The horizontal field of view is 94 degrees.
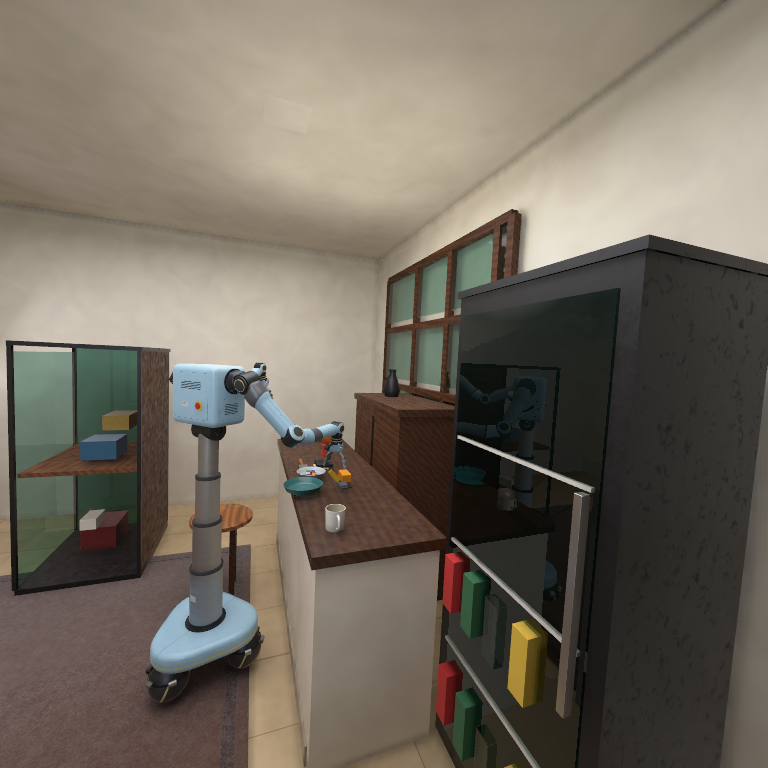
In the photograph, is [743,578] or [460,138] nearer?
[743,578]

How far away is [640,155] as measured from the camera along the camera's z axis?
147.6 centimetres

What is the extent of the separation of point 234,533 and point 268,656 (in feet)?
2.411

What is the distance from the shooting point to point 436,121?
189.3 cm

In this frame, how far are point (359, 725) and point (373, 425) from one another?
174.6 cm

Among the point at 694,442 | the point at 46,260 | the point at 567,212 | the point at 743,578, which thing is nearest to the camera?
the point at 694,442

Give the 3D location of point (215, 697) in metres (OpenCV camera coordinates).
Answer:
(-0.829, 1.543, 1.747)

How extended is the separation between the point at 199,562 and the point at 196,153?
2.479 meters

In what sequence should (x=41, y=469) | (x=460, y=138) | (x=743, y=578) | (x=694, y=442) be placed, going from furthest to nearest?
(x=41, y=469)
(x=460, y=138)
(x=743, y=578)
(x=694, y=442)

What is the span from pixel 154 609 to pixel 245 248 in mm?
3435

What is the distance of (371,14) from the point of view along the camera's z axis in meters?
1.324

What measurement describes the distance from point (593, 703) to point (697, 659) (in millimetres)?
375

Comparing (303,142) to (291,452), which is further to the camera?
(291,452)

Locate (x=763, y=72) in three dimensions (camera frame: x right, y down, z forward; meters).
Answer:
(1.199, -0.984, 1.121)

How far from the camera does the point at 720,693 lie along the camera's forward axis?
1.079m

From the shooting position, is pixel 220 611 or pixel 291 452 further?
pixel 291 452

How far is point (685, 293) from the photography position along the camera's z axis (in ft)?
2.885

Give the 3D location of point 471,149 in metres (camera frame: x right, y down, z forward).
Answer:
(0.524, -1.404, 2.125)

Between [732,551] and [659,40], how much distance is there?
1.850 meters

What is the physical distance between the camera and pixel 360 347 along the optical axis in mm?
4546

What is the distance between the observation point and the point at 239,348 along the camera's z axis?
405.4 cm

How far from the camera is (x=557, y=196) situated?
6.164 feet

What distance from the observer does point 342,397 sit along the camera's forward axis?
14.815 ft
